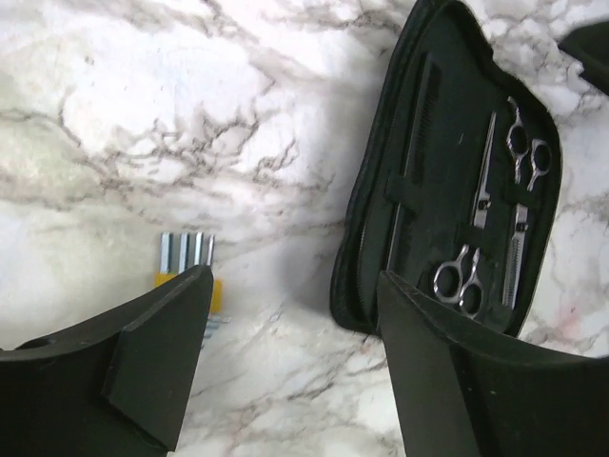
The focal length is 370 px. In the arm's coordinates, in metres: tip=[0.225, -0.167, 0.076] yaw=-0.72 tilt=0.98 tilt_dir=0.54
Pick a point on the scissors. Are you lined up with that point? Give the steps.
Scissors: at (481, 205)
Spot straight below the gripper: (248, 271)
Error right in the picture ~ 0.166 m
Error up in the picture ~ 0.042 m
Picture right, in the arm's axes = (cos(yaw), sin(yaw)) = (cos(-0.72), sin(-0.72)) = (0.752, -0.659)
Picture up, in the arm's axes = (-sin(yaw), cos(yaw)) = (0.659, 0.752)
Move = error right * picture right + error up * picture up = 0.166 * (0.752, -0.659) + 0.042 * (0.659, 0.752) = (0.153, -0.078) m
New position = tip + move = (0.225, -0.167) + (0.153, -0.078) = (0.378, -0.245) m
Length of the move = sqrt(0.153**2 + (-0.078)**2) = 0.172 m
Lined up (within 0.02 m)? 0.172 >= 0.02, so no
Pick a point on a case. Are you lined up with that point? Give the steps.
Case: at (409, 211)
Spot straight below the gripper: (248, 271)
Error right in the picture ~ 0.094 m
Error up in the picture ~ 0.034 m
Picture right, in the arm's axes = (cos(yaw), sin(yaw)) = (cos(-0.72), sin(-0.72)) = (0.752, -0.659)
Picture up, in the arm's axes = (-sin(yaw), cos(yaw)) = (0.659, 0.752)
Move = error right * picture right + error up * picture up = 0.094 * (0.752, -0.659) + 0.034 * (0.659, 0.752) = (0.093, -0.036) m
New position = tip + move = (0.225, -0.167) + (0.093, -0.036) = (0.318, -0.203) m
Length of the move = sqrt(0.093**2 + (-0.036)**2) = 0.100 m
Lined up (within 0.02 m)? 0.100 >= 0.02, so no
